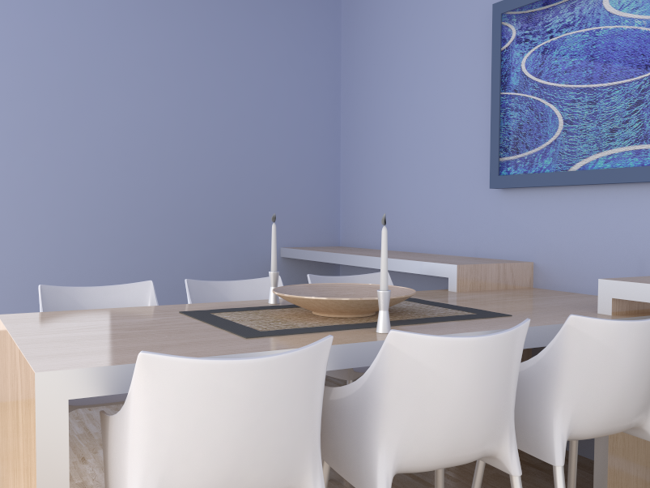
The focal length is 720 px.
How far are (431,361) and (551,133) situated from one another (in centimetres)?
187

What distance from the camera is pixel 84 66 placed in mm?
4147

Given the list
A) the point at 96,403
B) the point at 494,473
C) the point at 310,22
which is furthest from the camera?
the point at 310,22

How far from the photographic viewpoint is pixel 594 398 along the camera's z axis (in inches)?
79.9

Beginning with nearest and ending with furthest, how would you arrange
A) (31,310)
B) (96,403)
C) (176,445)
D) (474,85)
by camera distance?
(176,445), (96,403), (474,85), (31,310)

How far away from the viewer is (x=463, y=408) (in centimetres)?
177

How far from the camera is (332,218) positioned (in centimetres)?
499

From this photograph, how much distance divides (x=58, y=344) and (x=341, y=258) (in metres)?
2.38

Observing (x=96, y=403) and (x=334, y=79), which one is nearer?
(x=96, y=403)

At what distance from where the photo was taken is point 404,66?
14.2 feet

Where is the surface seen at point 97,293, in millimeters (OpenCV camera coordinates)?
(-909, 199, 2846)

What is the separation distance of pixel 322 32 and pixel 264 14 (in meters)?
0.44

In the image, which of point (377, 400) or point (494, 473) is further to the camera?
point (494, 473)

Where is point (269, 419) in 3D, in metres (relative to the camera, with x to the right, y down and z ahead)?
(-0.12, 0.37, 1.50)

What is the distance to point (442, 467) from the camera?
6.02 ft

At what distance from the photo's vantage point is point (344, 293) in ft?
8.73

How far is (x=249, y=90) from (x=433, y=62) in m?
1.24

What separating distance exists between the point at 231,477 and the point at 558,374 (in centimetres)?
100

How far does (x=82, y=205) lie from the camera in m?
4.17

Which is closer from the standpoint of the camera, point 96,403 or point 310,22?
point 96,403

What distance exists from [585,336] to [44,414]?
1.40 metres

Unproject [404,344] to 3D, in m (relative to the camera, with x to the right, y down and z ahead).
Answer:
(0.19, 0.24, 1.69)

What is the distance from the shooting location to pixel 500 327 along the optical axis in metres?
2.22
